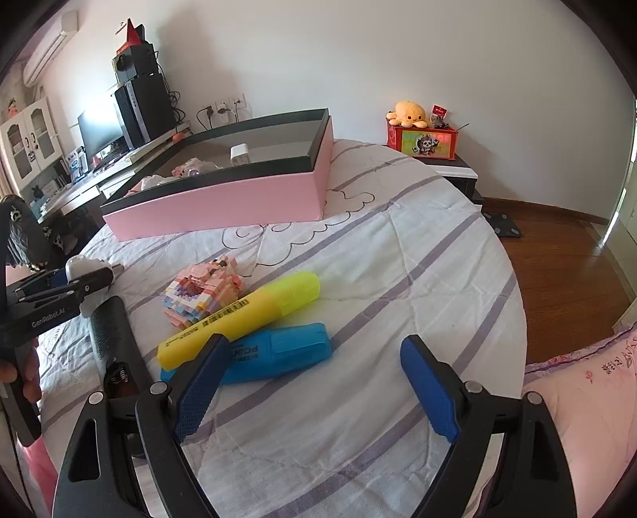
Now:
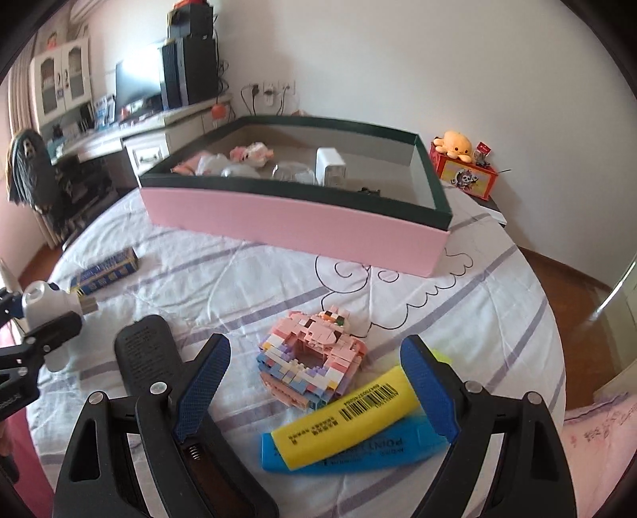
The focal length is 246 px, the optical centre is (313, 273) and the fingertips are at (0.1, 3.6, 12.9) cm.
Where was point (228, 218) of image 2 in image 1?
[164, 220]
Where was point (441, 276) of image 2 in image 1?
[334, 216]
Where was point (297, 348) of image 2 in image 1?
[190, 289]
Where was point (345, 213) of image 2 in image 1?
[232, 186]
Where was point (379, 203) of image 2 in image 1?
[254, 168]
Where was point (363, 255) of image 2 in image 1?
[257, 216]
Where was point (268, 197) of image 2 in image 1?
[183, 192]
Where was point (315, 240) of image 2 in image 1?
[222, 216]
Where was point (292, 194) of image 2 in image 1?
[197, 185]
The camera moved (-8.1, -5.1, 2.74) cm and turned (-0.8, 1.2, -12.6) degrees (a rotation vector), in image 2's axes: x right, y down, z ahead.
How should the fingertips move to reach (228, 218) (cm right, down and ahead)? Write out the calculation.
Same point in image 1: (164, 220)
Lens distortion: too large to triangulate
Depth by eye ~ 19.4 cm
Right of the camera ~ -7.2 cm
Down from the camera ~ -4.5 cm
From the fingertips = (right, down, depth) - fingertips = (-7.2, -4.5, 19.4) - (0.1, 3.6, 12.9) = (-7.3, -8.1, 6.5) cm
Between the fingers? no
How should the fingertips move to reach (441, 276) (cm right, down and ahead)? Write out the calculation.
Same point in image 1: (334, 216)
Lens distortion: too large to triangulate
Depth by eye ~ 18.4 cm
Right of the camera ~ 10.5 cm
Down from the camera ~ 0.3 cm
From the fingertips = (right, down, depth) - fingertips = (10.5, 0.3, 18.4) - (0.1, 3.6, 12.9) = (10.4, -3.3, 5.5) cm
Between the fingers? no
